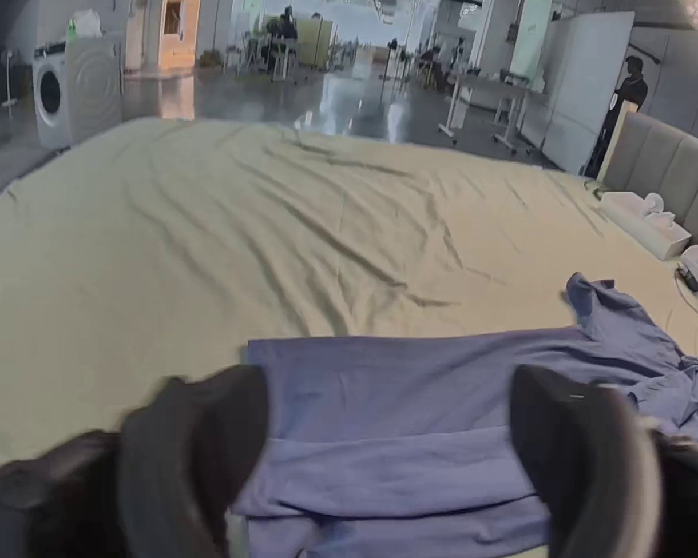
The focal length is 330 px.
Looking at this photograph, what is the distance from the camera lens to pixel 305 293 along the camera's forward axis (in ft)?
1.405

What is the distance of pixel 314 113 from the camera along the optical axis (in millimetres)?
3276

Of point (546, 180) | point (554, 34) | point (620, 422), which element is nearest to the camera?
point (620, 422)

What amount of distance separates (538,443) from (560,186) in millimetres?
1141

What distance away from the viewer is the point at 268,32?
16.397 ft

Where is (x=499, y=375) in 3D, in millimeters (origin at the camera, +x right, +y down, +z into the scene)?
(173, 120, 351)

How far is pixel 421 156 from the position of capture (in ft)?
3.074

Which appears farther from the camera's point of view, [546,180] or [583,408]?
[546,180]

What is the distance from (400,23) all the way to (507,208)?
23.286ft

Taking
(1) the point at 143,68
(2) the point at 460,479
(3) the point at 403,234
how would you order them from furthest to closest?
(1) the point at 143,68 > (3) the point at 403,234 > (2) the point at 460,479

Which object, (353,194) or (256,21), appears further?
(256,21)

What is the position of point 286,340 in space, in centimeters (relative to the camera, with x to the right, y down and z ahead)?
(-7.1, 7.0, 36.5)

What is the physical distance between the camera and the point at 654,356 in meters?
0.357

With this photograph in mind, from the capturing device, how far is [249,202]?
0.592m

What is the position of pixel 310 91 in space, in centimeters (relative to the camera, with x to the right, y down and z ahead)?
(-64.3, -274.3, 427.9)

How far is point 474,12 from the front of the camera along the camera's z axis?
16.171ft

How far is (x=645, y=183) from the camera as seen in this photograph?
2.647ft

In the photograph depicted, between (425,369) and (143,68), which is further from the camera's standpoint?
(143,68)

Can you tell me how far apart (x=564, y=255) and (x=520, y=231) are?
0.370 ft

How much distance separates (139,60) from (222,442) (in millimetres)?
8338

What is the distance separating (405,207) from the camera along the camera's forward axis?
655mm

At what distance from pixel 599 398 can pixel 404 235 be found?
51.6 centimetres

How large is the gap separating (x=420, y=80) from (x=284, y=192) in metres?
6.848
